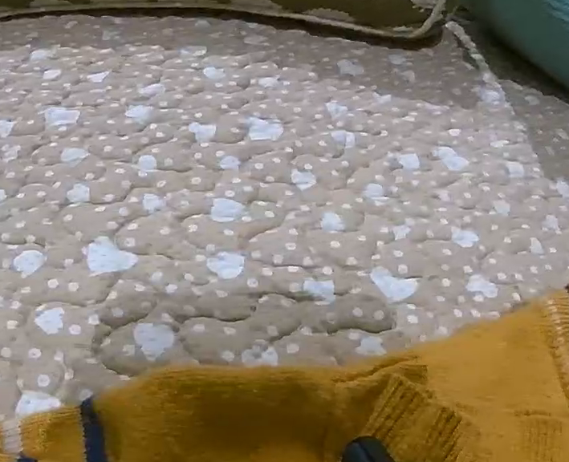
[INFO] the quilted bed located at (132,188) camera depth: 18.3 centimeters
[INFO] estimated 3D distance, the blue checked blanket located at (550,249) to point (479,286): not found
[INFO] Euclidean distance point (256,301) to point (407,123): 15.2 centimeters
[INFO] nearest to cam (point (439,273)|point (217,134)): point (439,273)
